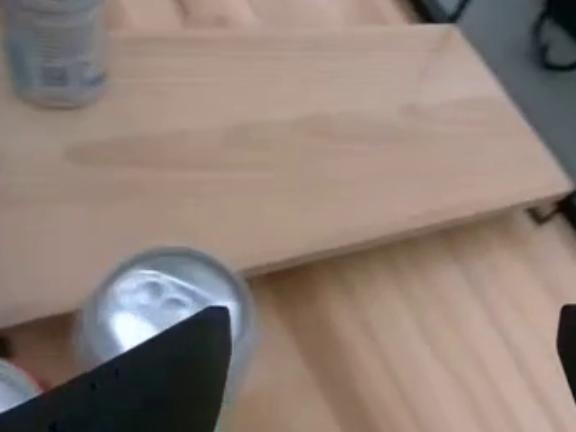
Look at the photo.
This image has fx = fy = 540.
In its own frame, the gripper should go toward the silver-blue can at [45, 10] by 15.9 centimetres left and 6.5 centimetres up.
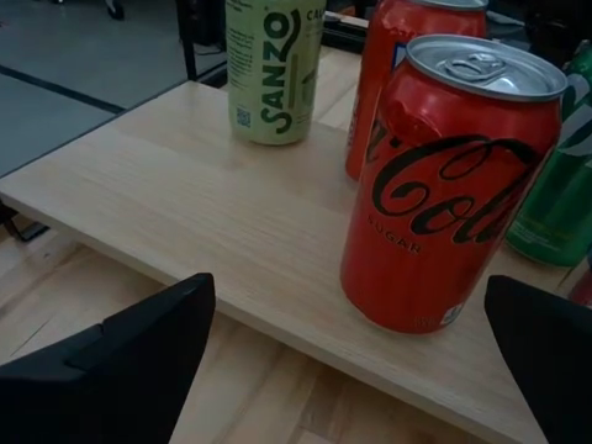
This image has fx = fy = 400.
In its own frame, the gripper should go toward the red Coca-Cola can at [439, 185] by 3.1 centimetres right and 2.2 centimetres up.
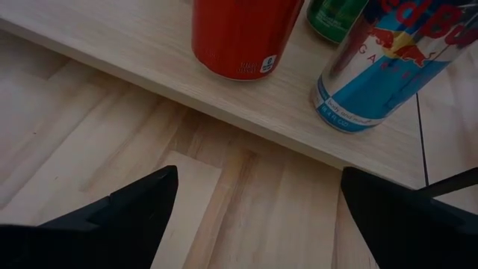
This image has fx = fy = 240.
In its own frame, the gripper should go toward the red can at [243, 37] by 0.9 centimetres left and 6.1 centimetres up.
